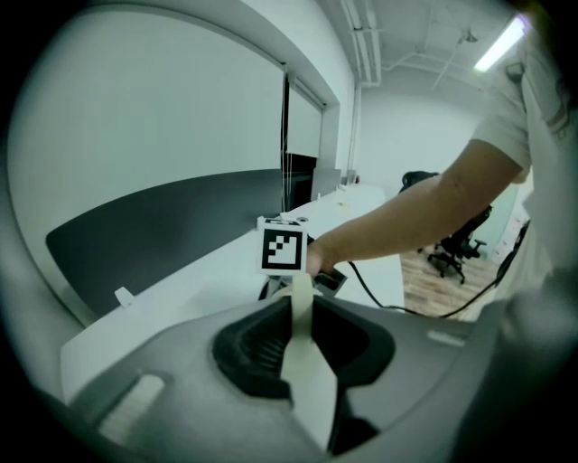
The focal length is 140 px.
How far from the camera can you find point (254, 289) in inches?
12.53

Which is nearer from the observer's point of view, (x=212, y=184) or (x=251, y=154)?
(x=212, y=184)

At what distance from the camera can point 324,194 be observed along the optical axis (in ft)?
3.972

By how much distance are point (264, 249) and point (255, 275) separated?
9.33 inches

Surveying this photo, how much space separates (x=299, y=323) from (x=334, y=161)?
1.734 metres

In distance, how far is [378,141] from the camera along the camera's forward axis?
2061 millimetres

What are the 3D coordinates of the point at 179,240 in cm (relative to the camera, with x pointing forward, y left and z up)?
(31.7, 32.3, -3.0)

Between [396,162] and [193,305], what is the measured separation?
3.167 m

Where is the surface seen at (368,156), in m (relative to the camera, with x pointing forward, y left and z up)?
(2.272, -1.465, 1.439)

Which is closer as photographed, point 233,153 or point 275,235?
point 275,235

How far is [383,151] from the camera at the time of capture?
2.094 m

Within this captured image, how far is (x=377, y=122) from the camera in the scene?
1.913 m

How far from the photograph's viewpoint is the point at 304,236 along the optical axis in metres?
0.172

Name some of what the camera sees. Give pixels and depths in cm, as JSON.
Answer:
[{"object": "cream drink container", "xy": [301, 316], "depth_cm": 9.6}]

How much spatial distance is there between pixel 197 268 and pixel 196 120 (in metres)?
0.547

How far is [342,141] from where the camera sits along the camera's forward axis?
1597 millimetres

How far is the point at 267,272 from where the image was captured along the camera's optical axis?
0.520 ft

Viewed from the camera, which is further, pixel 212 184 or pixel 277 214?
pixel 277 214
